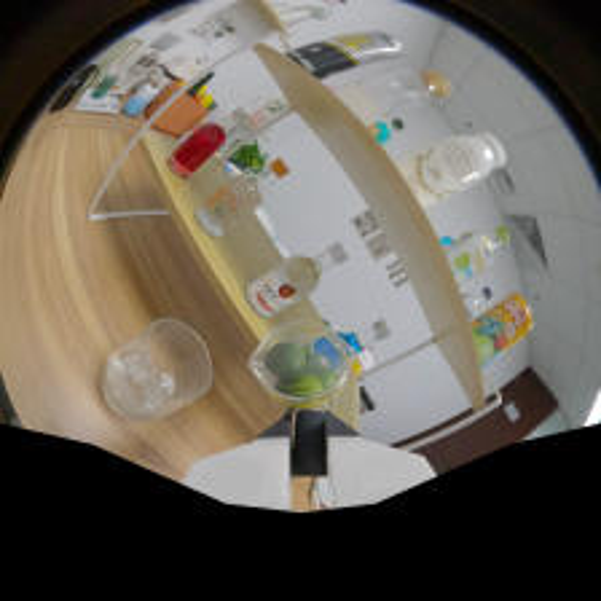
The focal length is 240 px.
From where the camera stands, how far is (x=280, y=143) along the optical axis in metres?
1.712

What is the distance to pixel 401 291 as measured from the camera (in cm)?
194.0

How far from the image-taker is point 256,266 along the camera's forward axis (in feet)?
0.894

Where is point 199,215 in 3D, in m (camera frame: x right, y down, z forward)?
(-0.096, -0.082, 0.198)

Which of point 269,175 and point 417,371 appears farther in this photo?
point 417,371

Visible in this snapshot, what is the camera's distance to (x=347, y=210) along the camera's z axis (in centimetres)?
183.3

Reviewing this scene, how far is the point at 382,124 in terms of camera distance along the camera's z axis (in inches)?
9.05

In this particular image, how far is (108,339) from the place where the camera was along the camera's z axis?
0.661 feet

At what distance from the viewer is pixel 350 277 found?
2.003 metres

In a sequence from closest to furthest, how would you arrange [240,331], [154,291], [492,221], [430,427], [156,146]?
[156,146]
[154,291]
[240,331]
[492,221]
[430,427]

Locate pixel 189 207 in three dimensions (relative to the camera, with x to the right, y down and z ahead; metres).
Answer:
(-0.110, -0.093, 0.199)

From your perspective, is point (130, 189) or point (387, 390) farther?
point (387, 390)

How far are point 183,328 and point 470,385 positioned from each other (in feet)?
0.924

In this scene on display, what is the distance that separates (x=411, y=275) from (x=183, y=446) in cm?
37.0

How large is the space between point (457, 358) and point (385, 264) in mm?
1808

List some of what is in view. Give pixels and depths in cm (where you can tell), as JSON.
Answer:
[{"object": "yellow-green pack", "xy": [500, 323], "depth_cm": 17.3}, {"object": "white bottle", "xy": [457, 165], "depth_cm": 13.8}, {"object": "red-and-white label", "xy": [285, 285], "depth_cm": 20.1}, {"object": "small empty glass", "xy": [226, 207]}, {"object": "dark-labelled bottle", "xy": [342, 55]}, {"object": "wooden counter", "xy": [68, 256]}]

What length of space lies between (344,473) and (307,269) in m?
0.162

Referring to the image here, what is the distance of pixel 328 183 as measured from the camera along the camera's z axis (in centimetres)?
179.2
